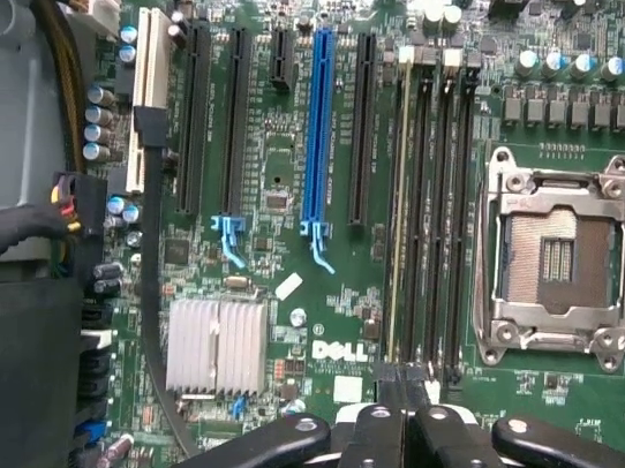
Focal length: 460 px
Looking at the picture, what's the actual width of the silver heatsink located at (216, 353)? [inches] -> 1.8 in
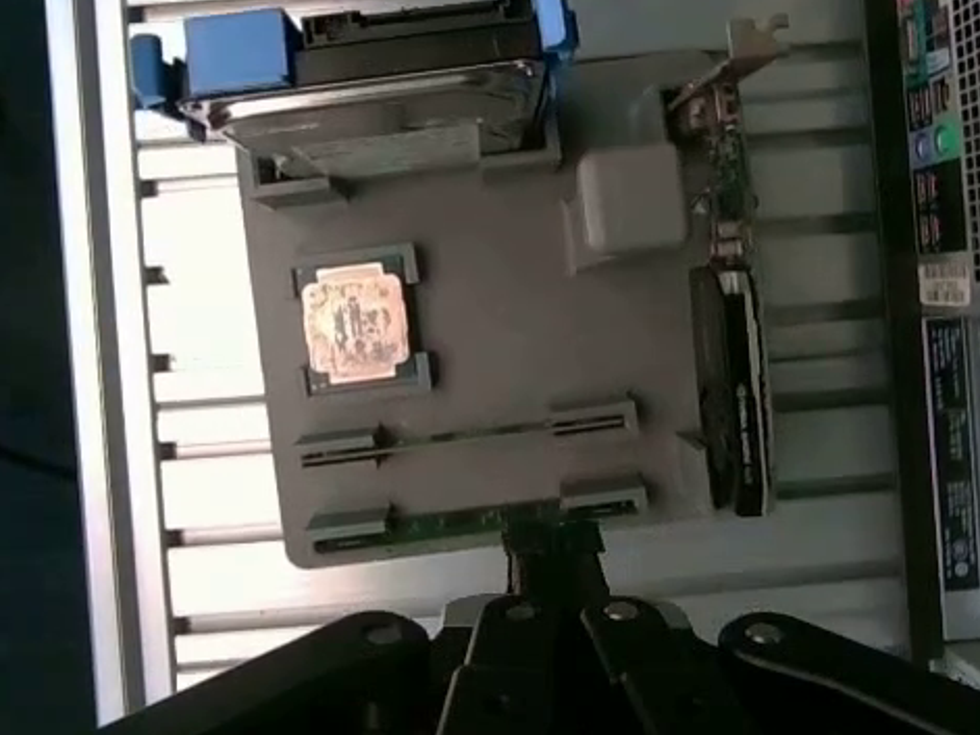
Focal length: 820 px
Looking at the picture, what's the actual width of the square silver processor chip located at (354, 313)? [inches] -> 1.7 in
